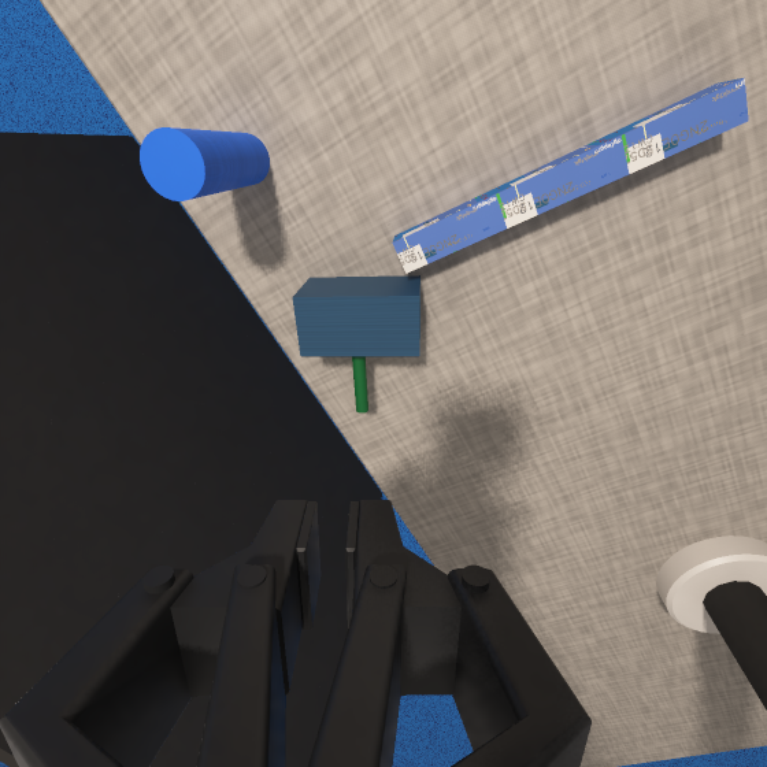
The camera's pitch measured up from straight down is 29 degrees.
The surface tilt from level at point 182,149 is 0 degrees.
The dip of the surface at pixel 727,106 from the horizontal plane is 0 degrees.
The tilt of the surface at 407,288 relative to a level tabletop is 90 degrees.
